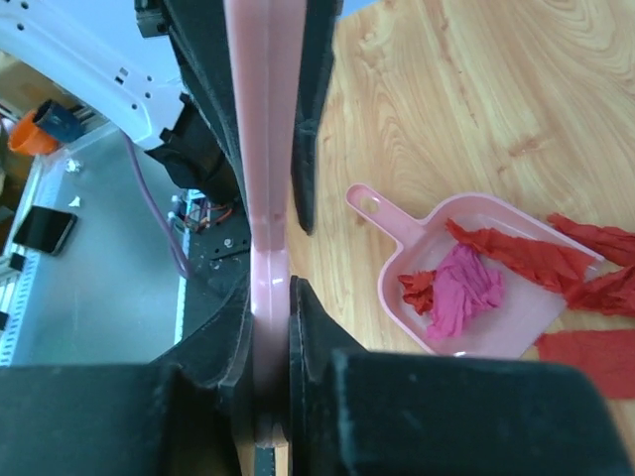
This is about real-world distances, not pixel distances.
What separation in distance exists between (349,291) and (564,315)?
0.18m

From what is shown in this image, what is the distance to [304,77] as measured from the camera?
0.409 ft

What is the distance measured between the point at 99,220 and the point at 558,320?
0.65 meters

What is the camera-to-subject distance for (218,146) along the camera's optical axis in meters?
0.47

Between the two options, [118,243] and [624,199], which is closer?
[624,199]

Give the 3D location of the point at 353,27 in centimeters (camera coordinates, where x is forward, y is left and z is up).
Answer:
(61.1, -5.0, 30.0)

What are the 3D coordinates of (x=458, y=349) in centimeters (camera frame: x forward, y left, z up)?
(37.0, -11.7, -9.3)

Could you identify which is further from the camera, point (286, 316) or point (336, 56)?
point (336, 56)

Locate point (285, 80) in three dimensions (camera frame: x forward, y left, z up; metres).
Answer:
(0.067, 0.005, 0.025)

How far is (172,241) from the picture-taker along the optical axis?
0.55 metres

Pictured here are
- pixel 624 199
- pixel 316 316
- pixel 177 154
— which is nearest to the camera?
pixel 316 316

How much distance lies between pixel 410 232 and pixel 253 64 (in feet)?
1.19

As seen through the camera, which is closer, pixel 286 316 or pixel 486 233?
pixel 286 316

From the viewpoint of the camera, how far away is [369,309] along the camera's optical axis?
0.42 meters

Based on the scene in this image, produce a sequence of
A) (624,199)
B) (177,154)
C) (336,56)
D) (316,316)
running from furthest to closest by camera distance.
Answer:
(336,56)
(177,154)
(624,199)
(316,316)

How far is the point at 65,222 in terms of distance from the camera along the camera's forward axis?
27.90 inches

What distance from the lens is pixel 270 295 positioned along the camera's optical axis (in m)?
0.10

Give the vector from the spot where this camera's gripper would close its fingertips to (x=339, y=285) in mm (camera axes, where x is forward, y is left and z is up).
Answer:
(295, -44, -31)

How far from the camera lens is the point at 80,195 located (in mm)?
744

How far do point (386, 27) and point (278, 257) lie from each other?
0.57 m

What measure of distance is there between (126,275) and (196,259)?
135 mm

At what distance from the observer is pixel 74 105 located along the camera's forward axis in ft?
2.92

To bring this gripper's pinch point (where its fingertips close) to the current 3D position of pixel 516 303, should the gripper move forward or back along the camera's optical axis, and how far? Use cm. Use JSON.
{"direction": "forward", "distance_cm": 22.0}

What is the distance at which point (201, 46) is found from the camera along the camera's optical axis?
0.12 metres

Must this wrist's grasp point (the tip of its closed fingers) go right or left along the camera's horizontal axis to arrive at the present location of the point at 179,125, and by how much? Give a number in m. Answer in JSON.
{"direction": "left", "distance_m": 0.123}

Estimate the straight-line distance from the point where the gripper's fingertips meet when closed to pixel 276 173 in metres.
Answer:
0.07

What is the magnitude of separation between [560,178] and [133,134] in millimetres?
408
